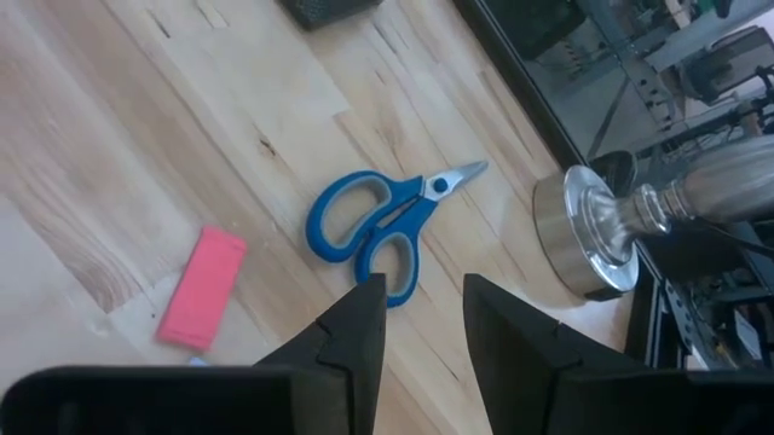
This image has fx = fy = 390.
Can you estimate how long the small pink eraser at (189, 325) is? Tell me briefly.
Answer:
Around 1.9 in long.
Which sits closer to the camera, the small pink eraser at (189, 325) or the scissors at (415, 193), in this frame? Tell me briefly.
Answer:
The small pink eraser is in front.
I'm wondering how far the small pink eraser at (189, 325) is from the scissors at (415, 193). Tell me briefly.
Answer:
Best guess: 5.9 in.
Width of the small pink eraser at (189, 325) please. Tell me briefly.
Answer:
Probably around 0.8 in.
